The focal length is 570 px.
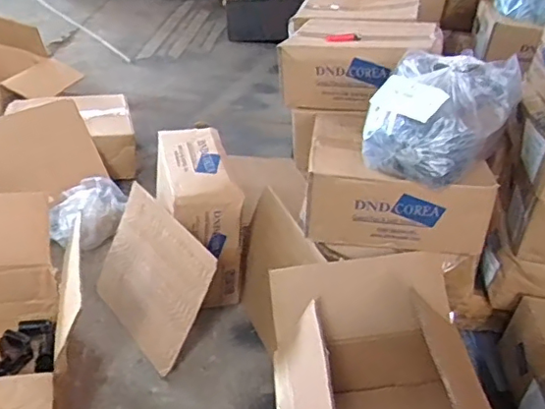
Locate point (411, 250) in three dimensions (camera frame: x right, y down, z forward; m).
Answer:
(0.245, 0.080, 0.985)

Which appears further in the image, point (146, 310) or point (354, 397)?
point (146, 310)

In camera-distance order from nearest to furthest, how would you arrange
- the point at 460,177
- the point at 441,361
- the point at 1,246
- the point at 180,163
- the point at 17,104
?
the point at 441,361 → the point at 460,177 → the point at 1,246 → the point at 180,163 → the point at 17,104

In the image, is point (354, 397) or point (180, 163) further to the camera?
point (180, 163)

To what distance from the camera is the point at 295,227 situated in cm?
106.5

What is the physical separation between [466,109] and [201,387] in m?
0.685

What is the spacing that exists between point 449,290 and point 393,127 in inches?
13.31

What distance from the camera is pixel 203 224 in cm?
110.2

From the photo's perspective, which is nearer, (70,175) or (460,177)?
(460,177)

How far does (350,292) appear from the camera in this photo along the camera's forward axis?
0.972 m

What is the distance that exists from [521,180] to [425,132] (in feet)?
1.219

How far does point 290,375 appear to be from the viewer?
0.884 m

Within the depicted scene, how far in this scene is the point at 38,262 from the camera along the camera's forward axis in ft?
3.614

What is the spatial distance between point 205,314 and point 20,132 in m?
0.684

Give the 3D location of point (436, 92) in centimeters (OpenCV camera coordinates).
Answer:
(27.2, -18.5, 93.0)

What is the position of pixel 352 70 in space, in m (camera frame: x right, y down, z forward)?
(0.164, -0.276, 1.162)

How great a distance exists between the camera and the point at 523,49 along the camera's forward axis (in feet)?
4.544

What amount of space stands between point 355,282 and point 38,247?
1.975ft

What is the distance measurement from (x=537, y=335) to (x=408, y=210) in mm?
370

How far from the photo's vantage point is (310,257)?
40.97 inches

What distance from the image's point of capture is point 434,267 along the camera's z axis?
995 millimetres

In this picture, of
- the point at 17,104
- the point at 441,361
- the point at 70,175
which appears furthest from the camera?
the point at 17,104

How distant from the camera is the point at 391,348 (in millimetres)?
976
